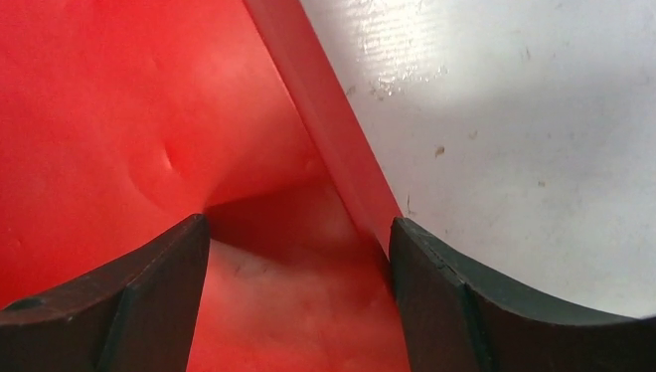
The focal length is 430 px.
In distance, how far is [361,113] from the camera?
0.189 meters

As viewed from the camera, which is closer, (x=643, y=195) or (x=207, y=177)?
(x=207, y=177)

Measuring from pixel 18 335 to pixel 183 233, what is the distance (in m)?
0.073

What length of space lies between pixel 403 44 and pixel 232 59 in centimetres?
8.0

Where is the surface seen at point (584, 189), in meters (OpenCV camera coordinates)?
(0.102, 0.001, 0.176)

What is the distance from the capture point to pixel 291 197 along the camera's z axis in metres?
0.135

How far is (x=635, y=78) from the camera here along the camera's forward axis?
159 millimetres

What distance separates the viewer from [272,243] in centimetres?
14.2

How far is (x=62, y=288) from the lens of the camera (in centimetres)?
8.2

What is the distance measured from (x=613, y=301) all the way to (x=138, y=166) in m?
0.197

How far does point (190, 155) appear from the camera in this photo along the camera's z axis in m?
0.139

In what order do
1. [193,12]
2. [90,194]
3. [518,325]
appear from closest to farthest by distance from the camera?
[518,325] → [193,12] → [90,194]

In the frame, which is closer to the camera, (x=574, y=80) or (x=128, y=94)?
(x=128, y=94)

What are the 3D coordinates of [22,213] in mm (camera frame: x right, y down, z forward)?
(-121, 11, 164)

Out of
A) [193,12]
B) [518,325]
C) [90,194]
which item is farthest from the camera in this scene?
[90,194]

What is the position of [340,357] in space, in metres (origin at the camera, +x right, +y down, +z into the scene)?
(0.004, 0.059, 0.150)

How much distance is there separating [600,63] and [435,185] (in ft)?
0.249

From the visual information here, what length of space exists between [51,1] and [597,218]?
216 millimetres

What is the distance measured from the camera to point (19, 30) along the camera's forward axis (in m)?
0.138

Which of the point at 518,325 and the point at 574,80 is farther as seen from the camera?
the point at 574,80

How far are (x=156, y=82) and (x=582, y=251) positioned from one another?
0.178m

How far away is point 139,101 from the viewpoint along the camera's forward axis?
13.7 centimetres

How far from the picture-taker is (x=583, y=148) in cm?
17.1
